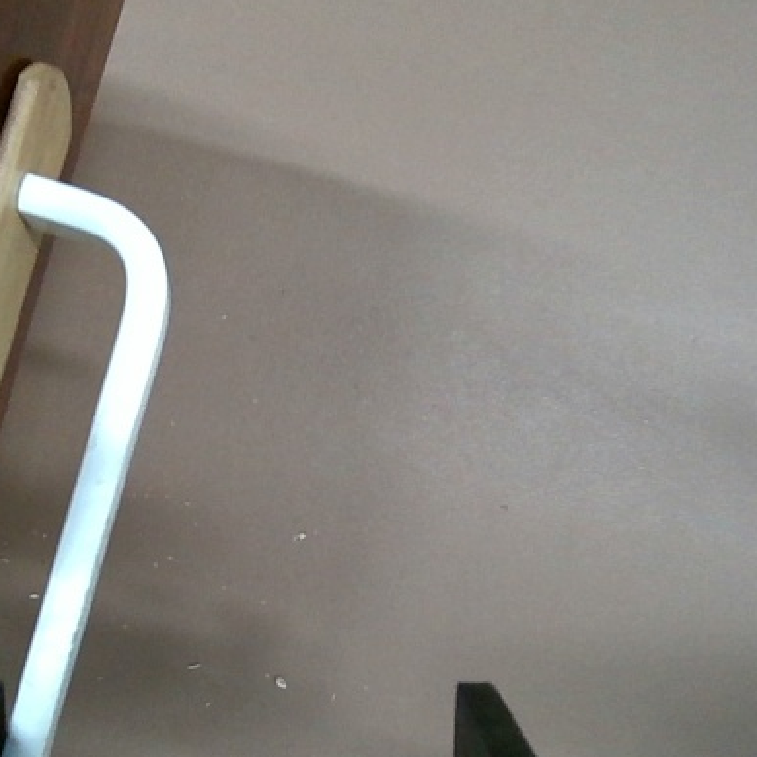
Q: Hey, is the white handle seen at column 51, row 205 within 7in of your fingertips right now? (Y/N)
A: Y
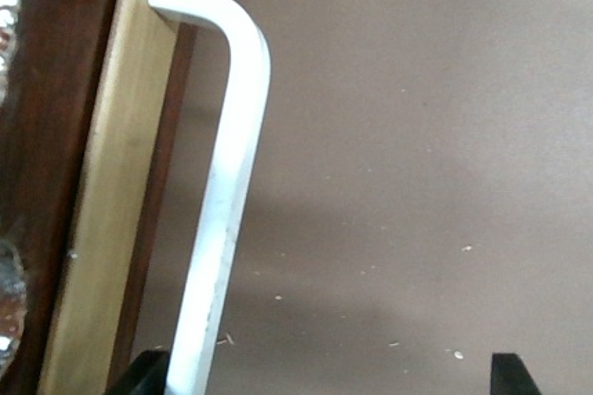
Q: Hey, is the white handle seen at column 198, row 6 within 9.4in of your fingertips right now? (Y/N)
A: Y
